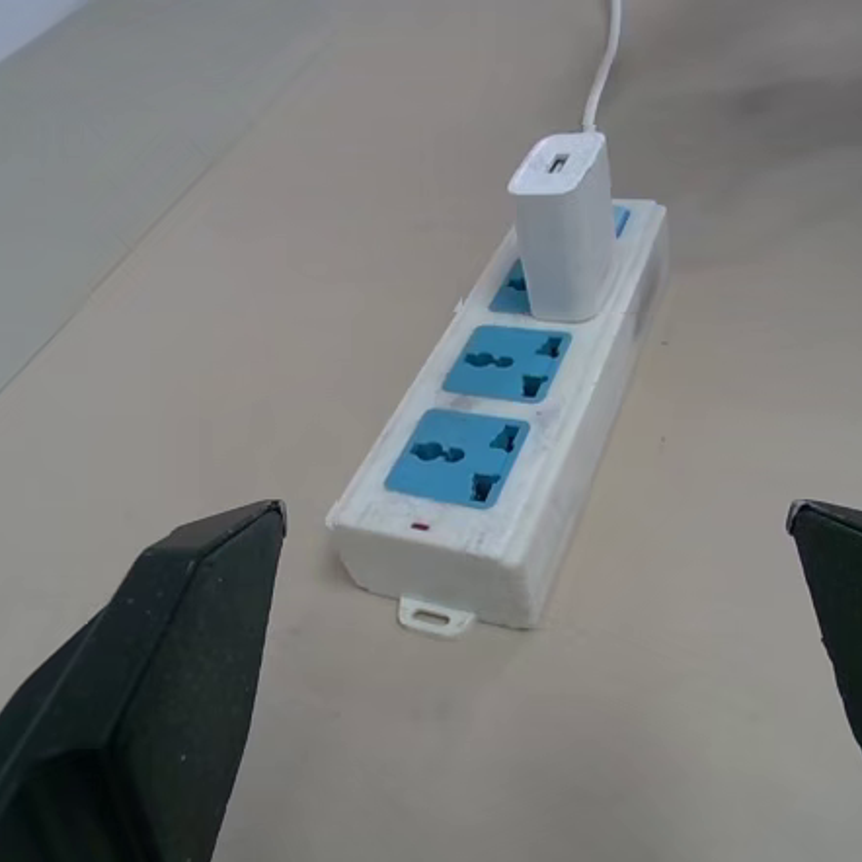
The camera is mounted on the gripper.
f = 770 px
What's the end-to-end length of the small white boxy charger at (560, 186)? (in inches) about 2.2 in
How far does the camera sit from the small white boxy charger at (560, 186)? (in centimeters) about 21.4 cm
